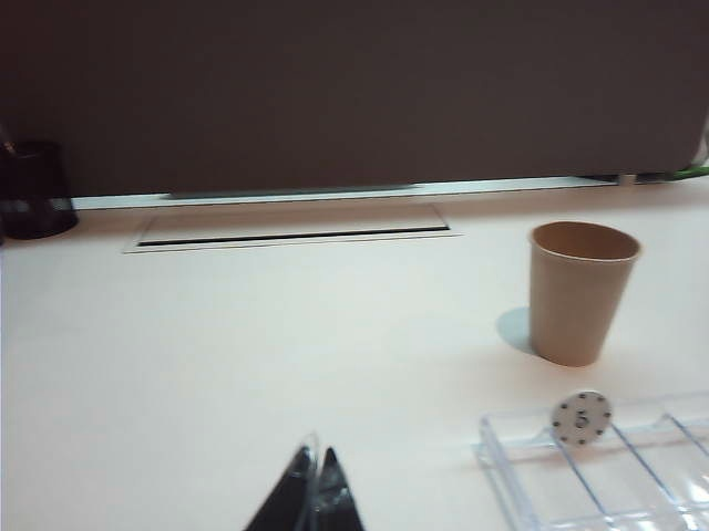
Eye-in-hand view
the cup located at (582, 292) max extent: 4 inches.
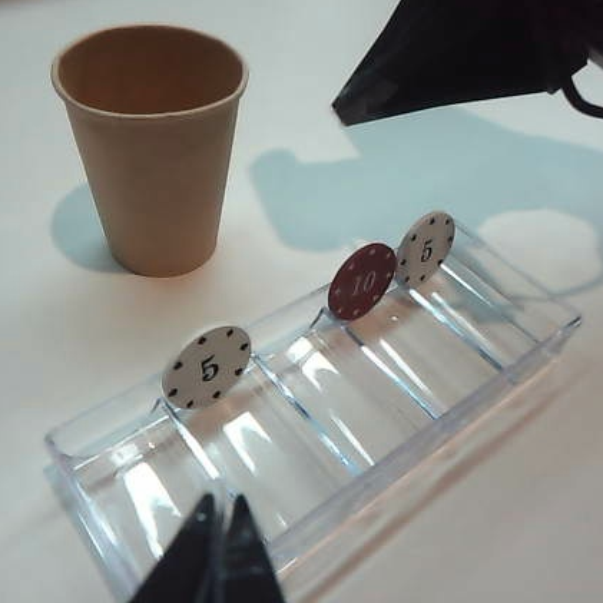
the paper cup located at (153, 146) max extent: 4 inches.
